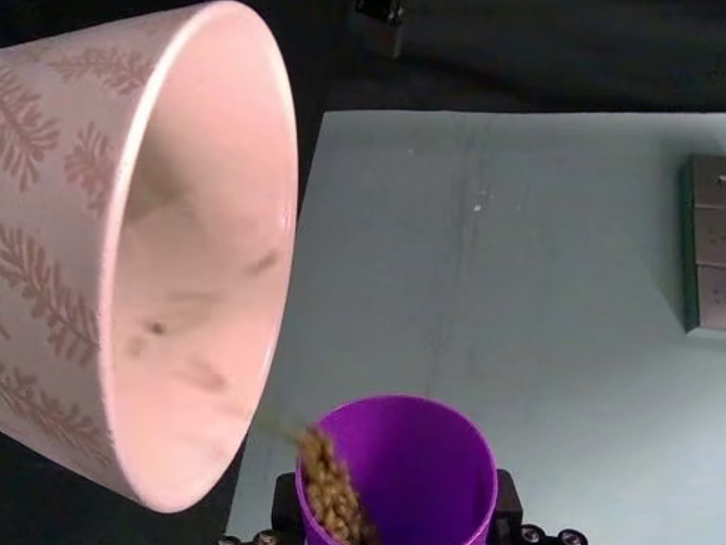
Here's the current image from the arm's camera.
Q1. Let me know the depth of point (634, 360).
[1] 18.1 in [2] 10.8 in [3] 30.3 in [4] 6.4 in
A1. 3

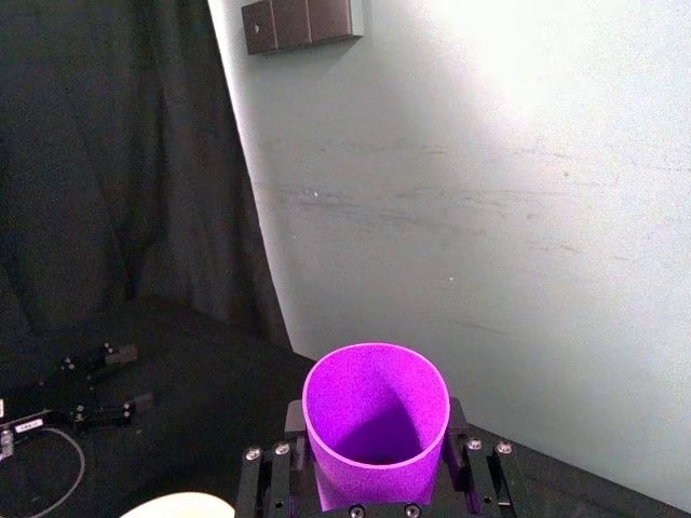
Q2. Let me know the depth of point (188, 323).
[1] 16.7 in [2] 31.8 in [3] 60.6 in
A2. 2

